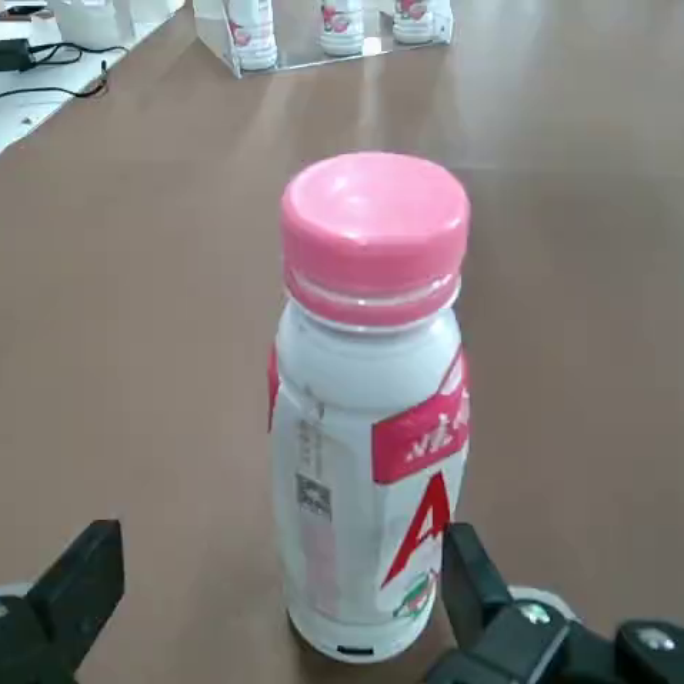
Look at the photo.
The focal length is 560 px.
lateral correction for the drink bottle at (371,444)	right
